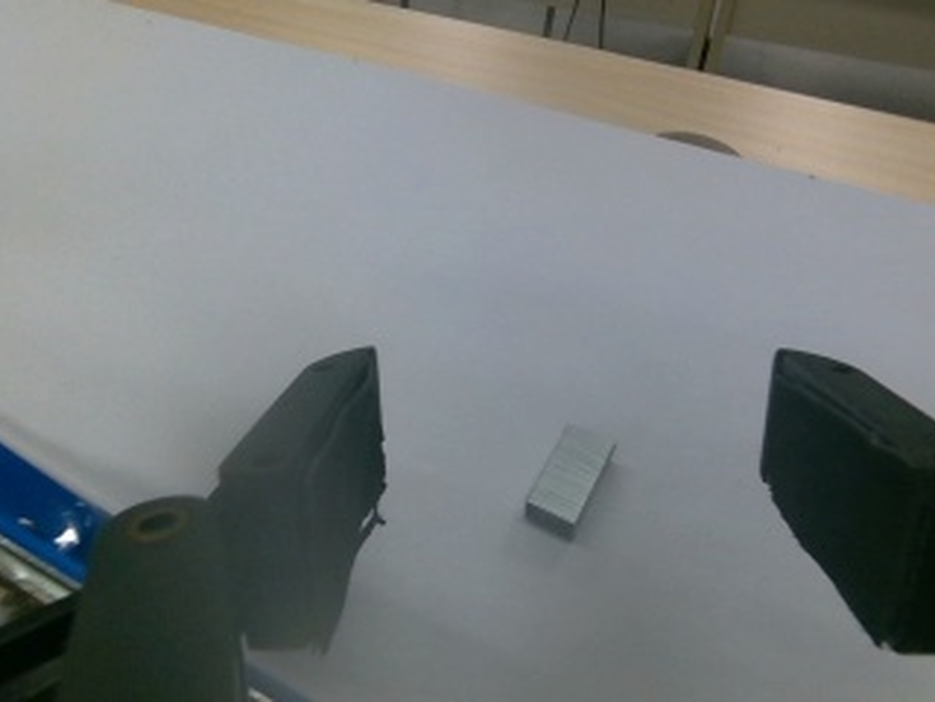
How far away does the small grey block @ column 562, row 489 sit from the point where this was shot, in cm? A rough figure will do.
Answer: 15 cm.
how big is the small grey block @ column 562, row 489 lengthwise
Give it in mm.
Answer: 25 mm.
